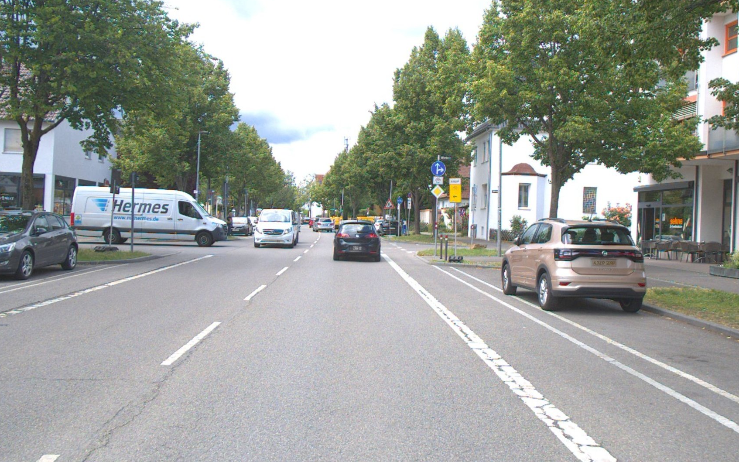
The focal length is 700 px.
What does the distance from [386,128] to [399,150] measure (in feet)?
12.2

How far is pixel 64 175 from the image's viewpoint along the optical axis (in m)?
45.3

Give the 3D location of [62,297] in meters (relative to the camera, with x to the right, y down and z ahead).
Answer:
(-5.54, 1.14, 12.76)

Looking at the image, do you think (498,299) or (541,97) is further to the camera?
(541,97)

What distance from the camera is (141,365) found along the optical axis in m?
7.25

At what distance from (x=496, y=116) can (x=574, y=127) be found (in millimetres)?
4667

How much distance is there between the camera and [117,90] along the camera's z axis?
76.4 feet

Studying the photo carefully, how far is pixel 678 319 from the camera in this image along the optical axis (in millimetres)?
11440

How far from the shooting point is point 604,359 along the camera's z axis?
7906 millimetres

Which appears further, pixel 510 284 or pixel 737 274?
pixel 737 274

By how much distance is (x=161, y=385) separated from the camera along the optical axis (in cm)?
634

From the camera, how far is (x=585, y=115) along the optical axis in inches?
827

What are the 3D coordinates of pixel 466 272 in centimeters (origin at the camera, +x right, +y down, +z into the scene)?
(282, 117, 2053)

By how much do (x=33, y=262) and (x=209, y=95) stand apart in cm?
2789

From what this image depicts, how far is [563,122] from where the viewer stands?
23017 mm

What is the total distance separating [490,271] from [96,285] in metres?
11.5

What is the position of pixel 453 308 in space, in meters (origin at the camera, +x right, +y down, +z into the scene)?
(1.47, 1.28, 12.29)

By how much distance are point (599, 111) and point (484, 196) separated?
29.8m

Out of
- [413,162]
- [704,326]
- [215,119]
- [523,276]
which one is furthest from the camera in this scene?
[413,162]

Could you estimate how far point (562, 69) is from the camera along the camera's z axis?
20689 mm

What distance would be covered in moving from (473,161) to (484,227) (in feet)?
17.3

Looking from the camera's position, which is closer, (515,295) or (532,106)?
(515,295)

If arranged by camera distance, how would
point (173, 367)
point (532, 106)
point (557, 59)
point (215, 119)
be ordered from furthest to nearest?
point (215, 119)
point (532, 106)
point (557, 59)
point (173, 367)
